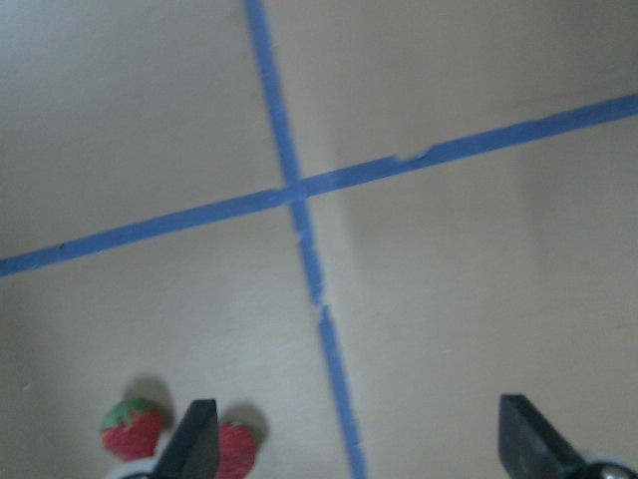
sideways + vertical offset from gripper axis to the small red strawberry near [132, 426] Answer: Left: 0.116 m / down: 0.053 m
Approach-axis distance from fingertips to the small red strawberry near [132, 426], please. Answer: 0.085 m
